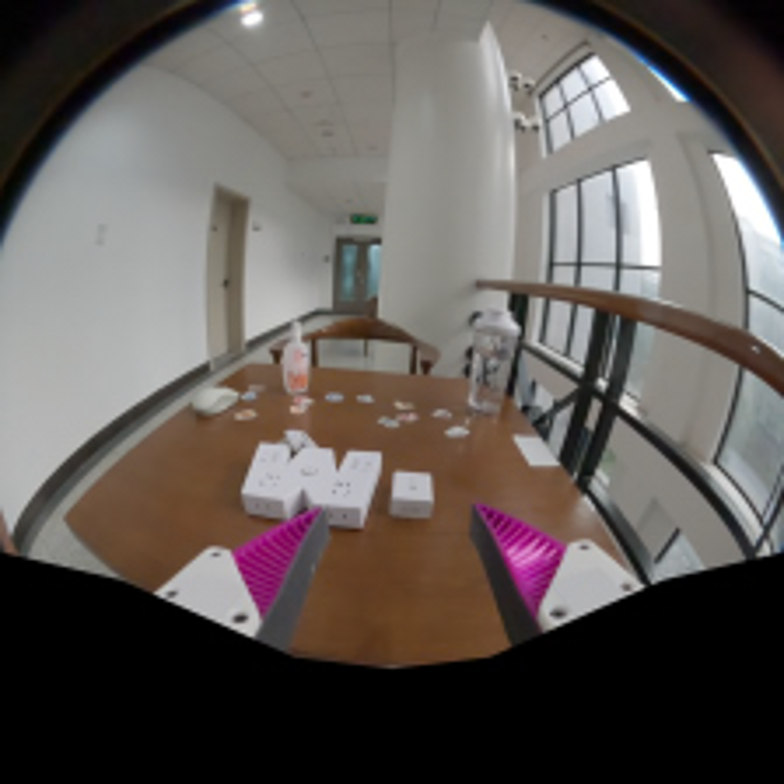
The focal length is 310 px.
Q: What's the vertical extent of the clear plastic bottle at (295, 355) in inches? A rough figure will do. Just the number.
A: 4
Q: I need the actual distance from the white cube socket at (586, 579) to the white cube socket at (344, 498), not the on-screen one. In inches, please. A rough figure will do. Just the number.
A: 10
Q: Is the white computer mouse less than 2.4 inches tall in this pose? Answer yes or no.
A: yes
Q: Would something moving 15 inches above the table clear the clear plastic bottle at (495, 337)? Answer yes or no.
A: yes
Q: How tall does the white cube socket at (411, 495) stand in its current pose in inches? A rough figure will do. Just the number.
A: 1
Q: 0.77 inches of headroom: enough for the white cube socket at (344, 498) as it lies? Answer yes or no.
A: no
